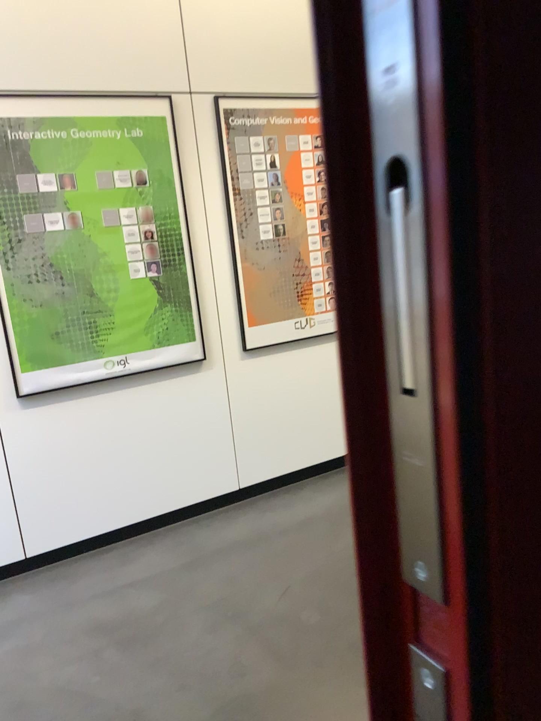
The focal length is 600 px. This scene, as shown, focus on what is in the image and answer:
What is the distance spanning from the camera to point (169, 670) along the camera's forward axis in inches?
80.9

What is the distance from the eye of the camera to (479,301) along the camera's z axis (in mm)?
260

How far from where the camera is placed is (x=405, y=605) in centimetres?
32

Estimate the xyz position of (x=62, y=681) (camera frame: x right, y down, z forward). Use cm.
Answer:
(-71, 113, 205)

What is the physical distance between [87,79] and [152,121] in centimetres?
33

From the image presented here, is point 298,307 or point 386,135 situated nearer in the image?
point 386,135

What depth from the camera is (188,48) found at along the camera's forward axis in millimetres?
2875

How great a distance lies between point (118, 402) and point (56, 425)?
305 mm

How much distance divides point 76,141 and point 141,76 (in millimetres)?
449

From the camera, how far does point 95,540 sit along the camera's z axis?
9.79 ft

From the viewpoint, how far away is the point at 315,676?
195 cm

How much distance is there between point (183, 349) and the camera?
3.04 meters

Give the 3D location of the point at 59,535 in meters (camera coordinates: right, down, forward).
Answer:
(-1.01, 0.88, 2.88)

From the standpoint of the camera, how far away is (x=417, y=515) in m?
0.31

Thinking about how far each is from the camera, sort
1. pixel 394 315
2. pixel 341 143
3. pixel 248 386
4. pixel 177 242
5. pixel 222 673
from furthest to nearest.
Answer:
pixel 248 386 → pixel 177 242 → pixel 222 673 → pixel 394 315 → pixel 341 143

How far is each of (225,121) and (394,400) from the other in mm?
2978

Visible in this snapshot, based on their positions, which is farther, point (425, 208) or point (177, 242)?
point (177, 242)

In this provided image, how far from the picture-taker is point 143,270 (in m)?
2.89

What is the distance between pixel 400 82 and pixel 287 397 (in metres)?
3.19

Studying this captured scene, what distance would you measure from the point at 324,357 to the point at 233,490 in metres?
0.92

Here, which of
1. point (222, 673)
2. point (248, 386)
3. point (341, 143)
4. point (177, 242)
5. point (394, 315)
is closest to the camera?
point (341, 143)

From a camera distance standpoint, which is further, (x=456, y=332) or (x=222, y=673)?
(x=222, y=673)

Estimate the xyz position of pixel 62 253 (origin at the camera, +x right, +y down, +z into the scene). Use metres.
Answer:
(-0.93, -0.45, 2.69)
